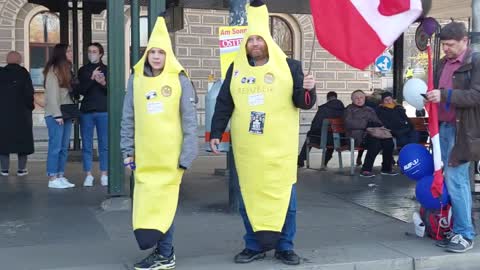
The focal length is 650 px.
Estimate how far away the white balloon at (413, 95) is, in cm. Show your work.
Edges: (416, 77), (416, 109)
True size ≈ 29.0 cm
Size in pixels = 109 - 77 = 32 px
Depth = focal length × true size / size in pixels = 650 × 29.0 / 32 = 589.1 cm
